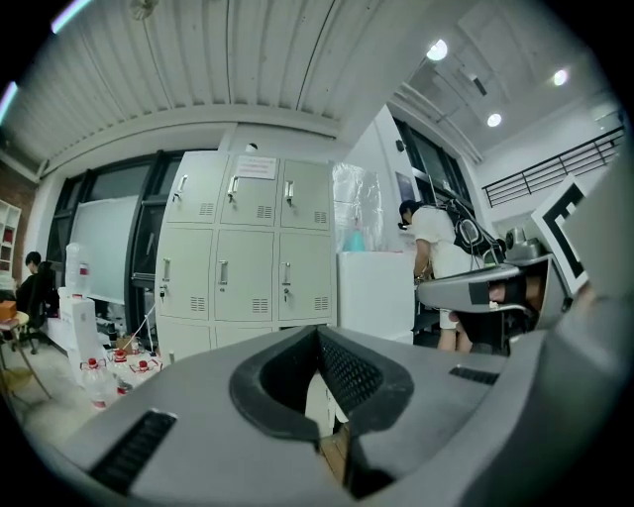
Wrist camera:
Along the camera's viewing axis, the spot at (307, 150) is 1.38 m out.
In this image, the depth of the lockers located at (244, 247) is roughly 0.65 m.
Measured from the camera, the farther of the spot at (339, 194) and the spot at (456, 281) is the spot at (339, 194).
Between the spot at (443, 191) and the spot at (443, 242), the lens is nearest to the spot at (443, 242).
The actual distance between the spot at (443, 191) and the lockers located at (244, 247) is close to 3.85 m.
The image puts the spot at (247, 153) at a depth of 0.71 m.
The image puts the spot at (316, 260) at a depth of 0.74 m.
